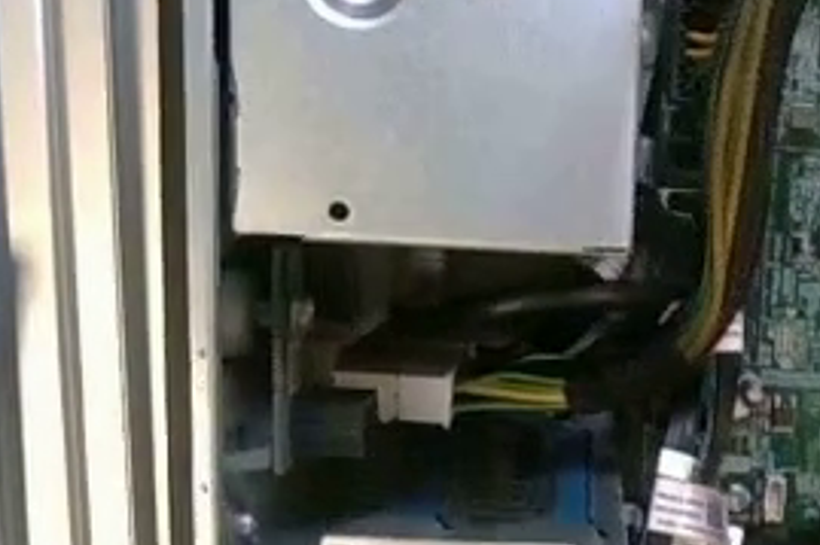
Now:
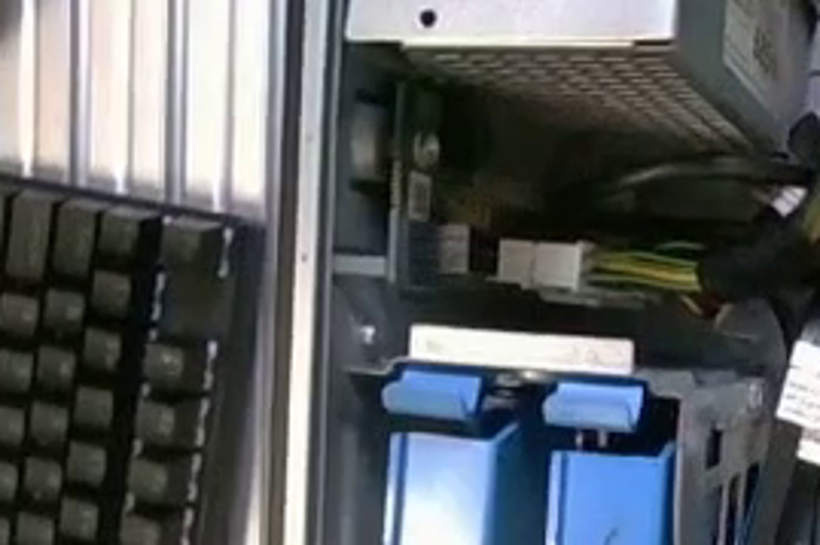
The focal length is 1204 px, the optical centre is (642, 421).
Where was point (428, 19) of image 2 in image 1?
[338, 213]
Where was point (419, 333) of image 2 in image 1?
[329, 544]
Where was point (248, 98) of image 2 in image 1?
out of view
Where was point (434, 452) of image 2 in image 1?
out of view
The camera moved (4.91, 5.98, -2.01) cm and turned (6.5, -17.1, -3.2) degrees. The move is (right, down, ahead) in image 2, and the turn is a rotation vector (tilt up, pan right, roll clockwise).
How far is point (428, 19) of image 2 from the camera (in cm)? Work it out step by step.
In image 1: (338, 213)
Lens distortion: small
Without the rotation = (338, 213) rotated by (-6.5, 17.1, 3.2) degrees = (713, 350)
Disparity in y = 350 - 19 = 331 px
Pixels from centre = 350 - 421 = -71 px
Depth = (focal length * move down - pixels from centre * move ahead) / disparity = (1204 * 5.98 - (-71) * (-2.01)) / 331 = (7199.92 - 142.71) / 331 = 7057.21 / 331 = 21.3 cm
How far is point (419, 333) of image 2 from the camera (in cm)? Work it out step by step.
In image 1: (329, 544)
Lens distortion: small
Without the rotation = (329, 544) rotated by (-6.5, 17.1, 3.2) degrees = (683, 671)
Disparity in y = 671 - 333 = 338 px
Pixels from centre = 671 - 421 = 250 px
Depth = (focal length * move down - pixels from centre * move ahead) / disparity = (1204 * 5.98 - 250 * (-2.01)) / 338 = (7199.92 - (-502.5)) / 338 = 7702.42 / 338 = 22.8 cm
